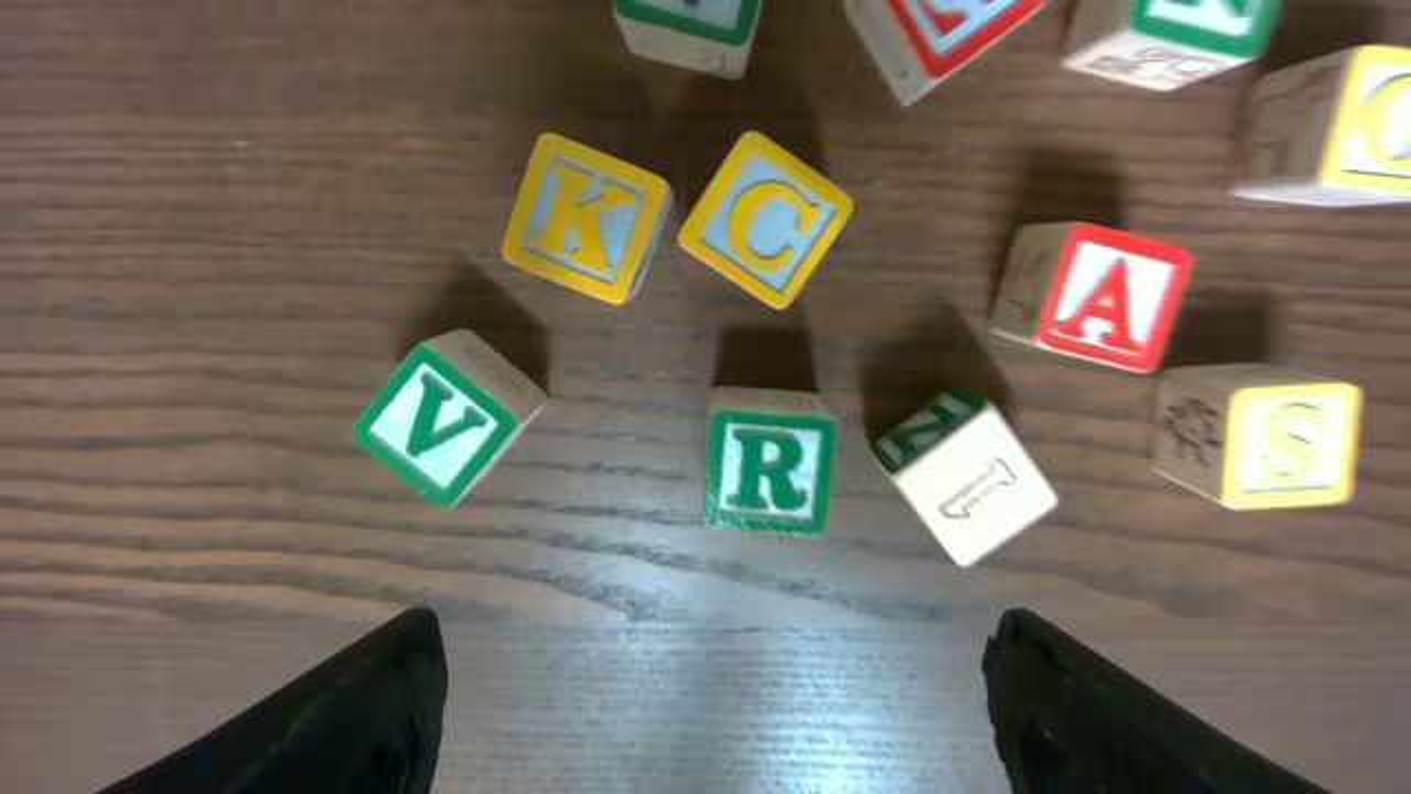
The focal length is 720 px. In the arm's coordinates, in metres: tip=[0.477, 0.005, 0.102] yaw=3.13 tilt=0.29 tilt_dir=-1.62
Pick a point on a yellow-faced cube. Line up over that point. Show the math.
Yellow-faced cube: pixel (596, 206)
Going straight down, the gripper lands at: (703, 486)
Offset right in the picture ≈ -0.024 m
Offset up in the picture ≈ 0.064 m
Picture right, in the arm's axes = (cos(yaw), sin(yaw)) = (cos(3.13), sin(3.13)) = (-1.000, 0.012)
Picture up, in the arm's axes = (-sin(yaw), cos(yaw)) = (-0.012, -1.000)
Move = offset right × picture right + offset up × picture up = -0.024 × (-1.000, 0.012) + 0.064 × (-0.012, -1.000) = (0.023, -0.064) m
Goal = tip + move = (0.477, 0.005) + (0.023, -0.064) = (0.500, -0.059) m
Length of the move = √(0.023² + (-0.064)²) = 0.068 m
Lined up before moving (within 0.02 m)? 0.068 ≥ 0.02, so no
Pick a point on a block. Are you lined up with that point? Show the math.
Block: pixel (453, 409)
Going straight down, the gripper lands at: (703, 486)
Offset right in the picture ≈ -0.058 m
Offset up in the picture ≈ 0.018 m
Picture right, in the arm's axes = (cos(yaw), sin(yaw)) = (cos(3.13), sin(3.13)) = (-1.000, 0.012)
Picture up, in the arm's axes = (-sin(yaw), cos(yaw)) = (-0.012, -1.000)
Move = offset right × picture right + offset up × picture up = -0.058 × (-1.000, 0.012) + 0.018 × (-0.012, -1.000) = (0.058, -0.019) m
Goal = tip + move = (0.477, 0.005) + (0.058, -0.019) = (0.535, -0.014) m
Length of the move = √(0.058² + (-0.019)²) = 0.061 m
Lined up (within 0.02 m)? 0.061 ≥ 0.02, so no
